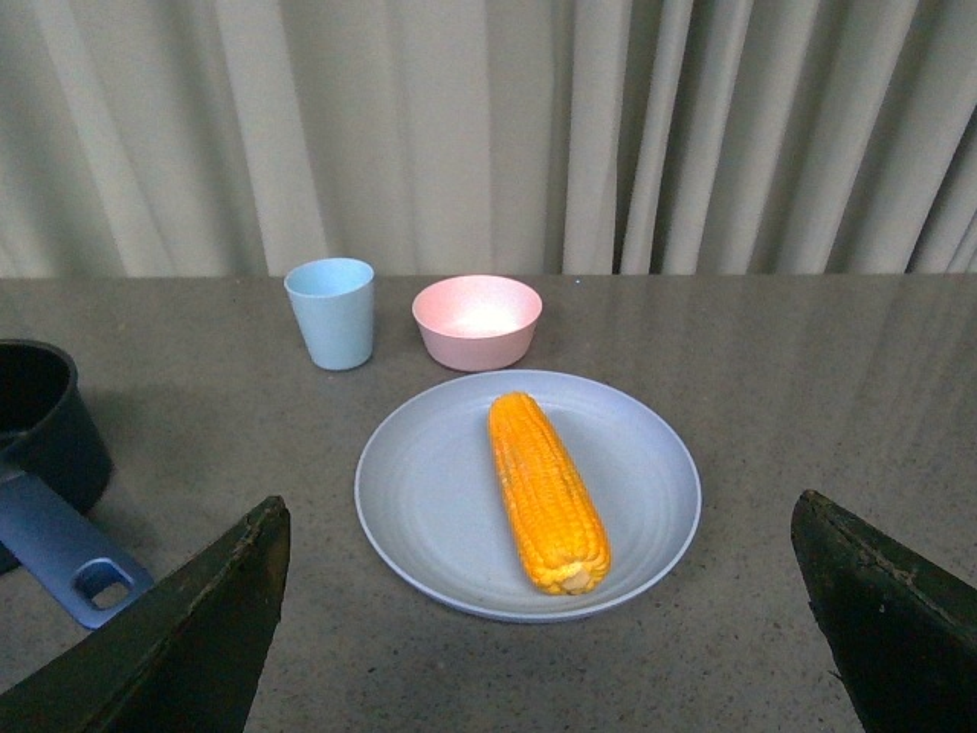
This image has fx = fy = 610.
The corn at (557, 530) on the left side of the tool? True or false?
false
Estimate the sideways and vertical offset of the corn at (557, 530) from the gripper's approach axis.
right 2.9 centimetres, down 17.0 centimetres
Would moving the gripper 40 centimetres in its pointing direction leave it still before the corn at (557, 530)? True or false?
false
